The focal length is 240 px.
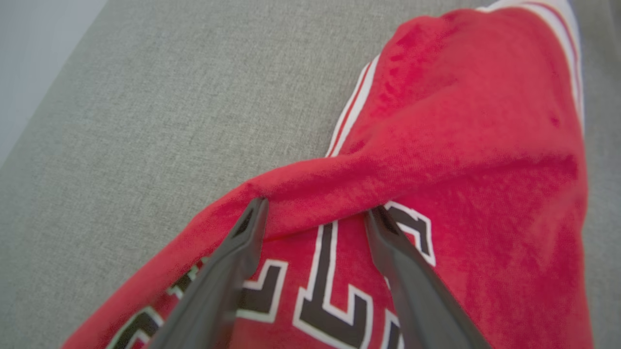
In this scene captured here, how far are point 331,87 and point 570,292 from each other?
0.468 ft

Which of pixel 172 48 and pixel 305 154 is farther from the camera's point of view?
pixel 172 48

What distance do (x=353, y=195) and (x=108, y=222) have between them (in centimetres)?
13.5

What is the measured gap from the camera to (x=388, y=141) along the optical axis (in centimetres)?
9.0

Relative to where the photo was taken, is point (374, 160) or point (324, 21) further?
point (324, 21)

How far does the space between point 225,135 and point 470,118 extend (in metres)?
0.119

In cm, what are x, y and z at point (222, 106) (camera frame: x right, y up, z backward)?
(-5.3, 4.7, -14.4)

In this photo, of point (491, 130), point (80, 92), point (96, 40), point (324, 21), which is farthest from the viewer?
point (96, 40)

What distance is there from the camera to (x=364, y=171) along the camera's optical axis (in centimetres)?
9.3

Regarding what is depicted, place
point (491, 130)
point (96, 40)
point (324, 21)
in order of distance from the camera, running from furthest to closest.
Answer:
point (96, 40)
point (324, 21)
point (491, 130)

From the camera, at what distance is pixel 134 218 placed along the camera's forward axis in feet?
0.417

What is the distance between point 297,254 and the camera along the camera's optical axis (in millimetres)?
99

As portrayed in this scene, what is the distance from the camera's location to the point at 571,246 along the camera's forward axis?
0.090 metres

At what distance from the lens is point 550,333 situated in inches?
3.32

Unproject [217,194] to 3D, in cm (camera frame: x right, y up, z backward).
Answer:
(-4.9, -0.5, -12.4)

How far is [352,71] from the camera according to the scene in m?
0.140

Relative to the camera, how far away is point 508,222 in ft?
0.319

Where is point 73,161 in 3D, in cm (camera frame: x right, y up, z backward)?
(-15.9, 1.6, -15.4)

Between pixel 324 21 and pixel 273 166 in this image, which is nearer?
pixel 273 166

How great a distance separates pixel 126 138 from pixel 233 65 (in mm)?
83

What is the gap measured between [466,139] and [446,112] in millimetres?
13

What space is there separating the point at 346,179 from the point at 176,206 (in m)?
0.091

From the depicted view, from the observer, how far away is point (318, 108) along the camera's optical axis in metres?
0.134
